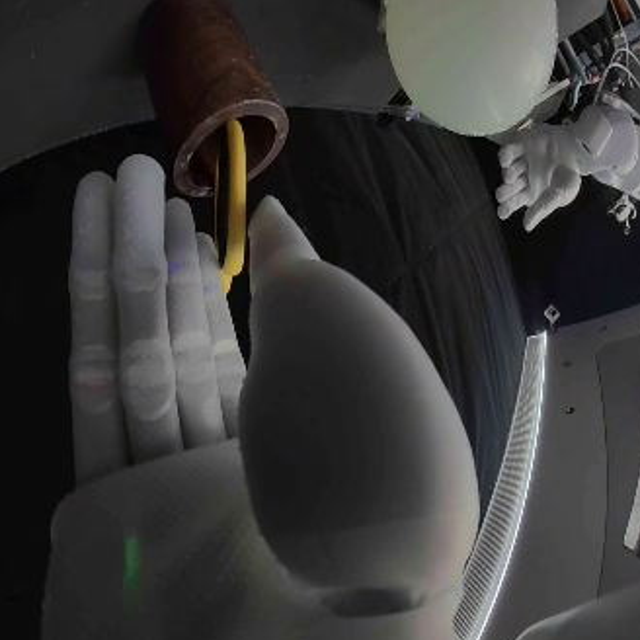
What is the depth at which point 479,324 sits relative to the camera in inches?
56.97

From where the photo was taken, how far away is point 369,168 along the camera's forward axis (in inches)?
36.48

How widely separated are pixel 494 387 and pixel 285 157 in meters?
1.674

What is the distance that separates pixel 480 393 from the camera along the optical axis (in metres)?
1.362

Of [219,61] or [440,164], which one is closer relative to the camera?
[219,61]

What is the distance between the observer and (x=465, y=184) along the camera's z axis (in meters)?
1.748

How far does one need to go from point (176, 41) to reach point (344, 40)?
0.701 feet

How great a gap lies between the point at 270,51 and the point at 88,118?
18.7 cm

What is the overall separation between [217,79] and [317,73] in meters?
0.220

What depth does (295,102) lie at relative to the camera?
309 mm

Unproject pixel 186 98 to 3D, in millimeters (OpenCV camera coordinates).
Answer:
(-72, -101, 115)

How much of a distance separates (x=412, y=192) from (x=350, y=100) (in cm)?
86.3

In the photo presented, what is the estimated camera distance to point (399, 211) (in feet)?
3.307

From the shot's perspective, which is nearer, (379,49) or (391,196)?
(379,49)

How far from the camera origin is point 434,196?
1.288m

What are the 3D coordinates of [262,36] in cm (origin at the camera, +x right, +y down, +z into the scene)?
(-4.5, -21.5, 18.9)

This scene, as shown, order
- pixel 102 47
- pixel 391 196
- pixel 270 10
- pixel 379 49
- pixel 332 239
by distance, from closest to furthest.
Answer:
pixel 102 47 → pixel 270 10 → pixel 379 49 → pixel 332 239 → pixel 391 196

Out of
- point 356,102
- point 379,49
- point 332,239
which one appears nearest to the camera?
point 379,49

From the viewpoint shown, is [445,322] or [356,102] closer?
[356,102]

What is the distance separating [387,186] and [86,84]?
3.311 ft

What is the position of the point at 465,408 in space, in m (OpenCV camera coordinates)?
(0.732, 0.351, 1.207)

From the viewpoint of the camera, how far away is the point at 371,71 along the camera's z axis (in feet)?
1.053

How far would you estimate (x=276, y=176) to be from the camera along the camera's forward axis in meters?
0.635
